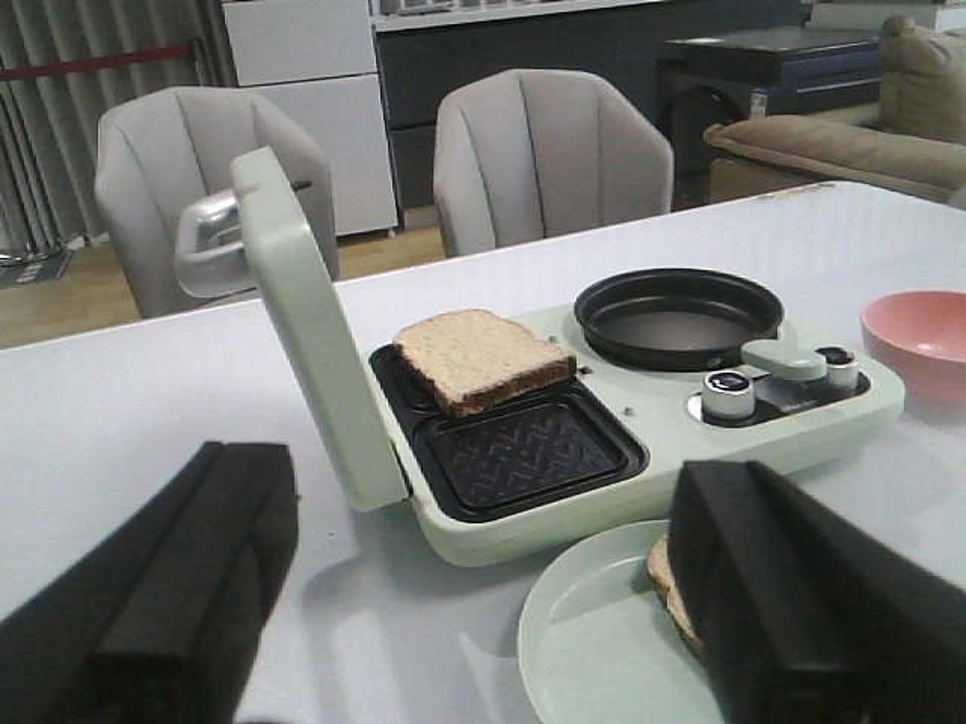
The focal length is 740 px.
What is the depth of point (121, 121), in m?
1.55
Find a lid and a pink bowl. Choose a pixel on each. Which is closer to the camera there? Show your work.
Lid: at (290, 272), depth ≈ 32.7 cm
Pink bowl: at (913, 331), depth ≈ 64.1 cm
Compare the depths: 32.7 < 64.1
Closer to the camera: lid
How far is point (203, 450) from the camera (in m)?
0.10
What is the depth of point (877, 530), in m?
0.47
